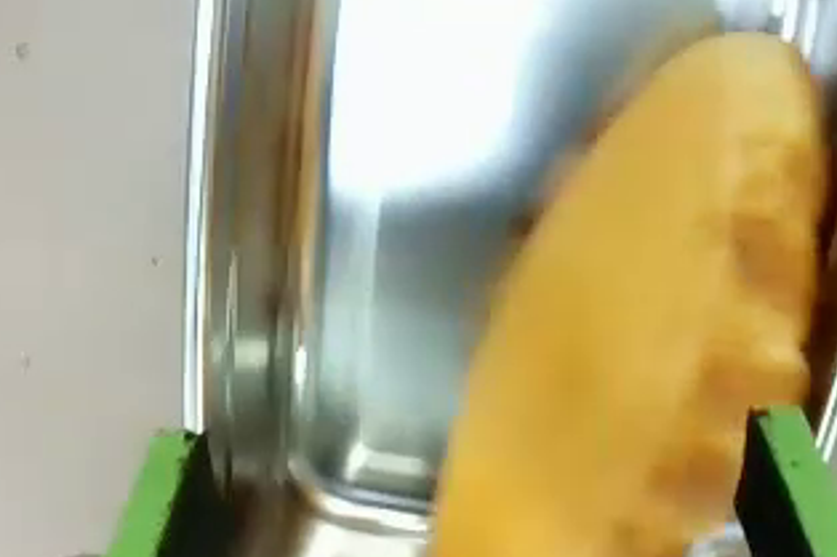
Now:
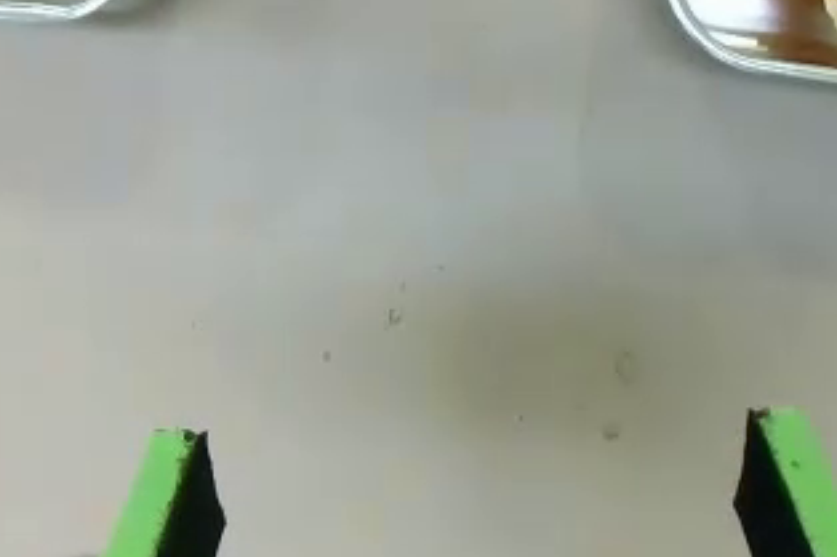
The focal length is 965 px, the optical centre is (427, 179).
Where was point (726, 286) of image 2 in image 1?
out of view
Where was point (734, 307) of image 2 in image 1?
out of view
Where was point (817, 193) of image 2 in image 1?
out of view
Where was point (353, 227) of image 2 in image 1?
out of view
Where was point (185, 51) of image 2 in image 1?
out of view
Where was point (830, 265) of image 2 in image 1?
out of view
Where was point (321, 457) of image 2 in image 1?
out of view
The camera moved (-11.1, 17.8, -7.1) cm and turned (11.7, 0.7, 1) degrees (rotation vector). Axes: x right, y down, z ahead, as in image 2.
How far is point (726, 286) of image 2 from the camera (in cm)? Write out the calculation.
Match in image 1: out of view, so can't triangulate
Depth: about 30.1 cm
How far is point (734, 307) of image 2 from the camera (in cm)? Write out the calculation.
Match in image 1: out of view, so can't triangulate
Depth: about 30.2 cm
